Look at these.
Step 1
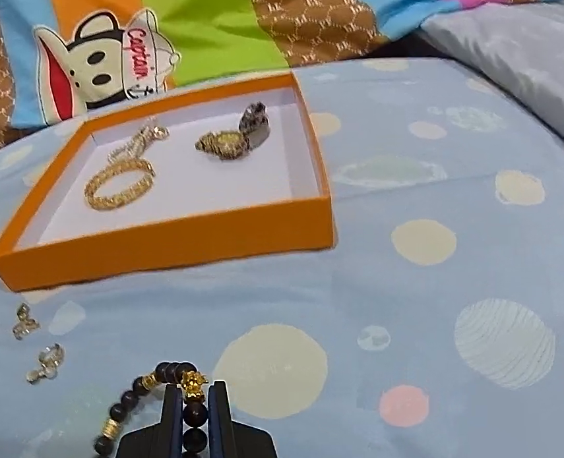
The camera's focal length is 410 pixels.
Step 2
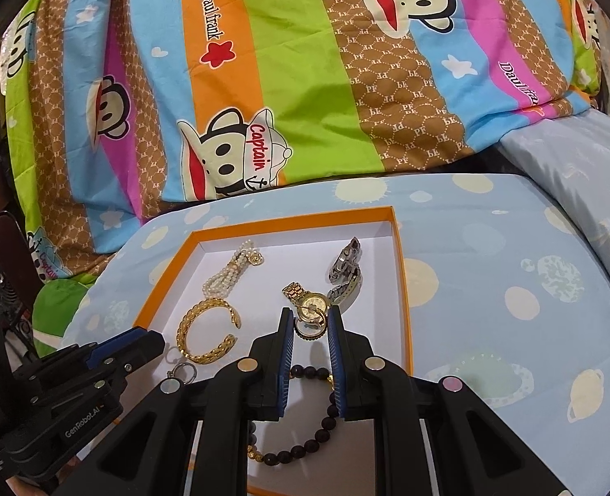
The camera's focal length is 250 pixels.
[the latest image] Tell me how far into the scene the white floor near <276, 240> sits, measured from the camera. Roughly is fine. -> Estimated at 10 inches.
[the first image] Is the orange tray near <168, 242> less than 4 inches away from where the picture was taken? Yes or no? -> no
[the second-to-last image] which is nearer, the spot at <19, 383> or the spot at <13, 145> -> It looks like the spot at <19, 383> is nearer.
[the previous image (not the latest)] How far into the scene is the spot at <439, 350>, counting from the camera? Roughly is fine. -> That's 6 inches.
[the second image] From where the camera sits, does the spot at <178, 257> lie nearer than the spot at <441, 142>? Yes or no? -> yes
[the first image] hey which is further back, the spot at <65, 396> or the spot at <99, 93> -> The spot at <99, 93> is more distant.
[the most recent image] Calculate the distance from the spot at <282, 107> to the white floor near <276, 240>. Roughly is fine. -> I get 10 inches.
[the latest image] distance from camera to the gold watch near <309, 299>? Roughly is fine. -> About 7 inches from the camera.
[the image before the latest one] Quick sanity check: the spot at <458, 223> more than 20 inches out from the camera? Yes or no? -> no
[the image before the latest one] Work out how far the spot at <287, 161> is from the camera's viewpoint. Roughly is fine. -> The depth is 11 inches.
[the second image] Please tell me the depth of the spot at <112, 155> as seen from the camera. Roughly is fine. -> The depth is 19 inches.
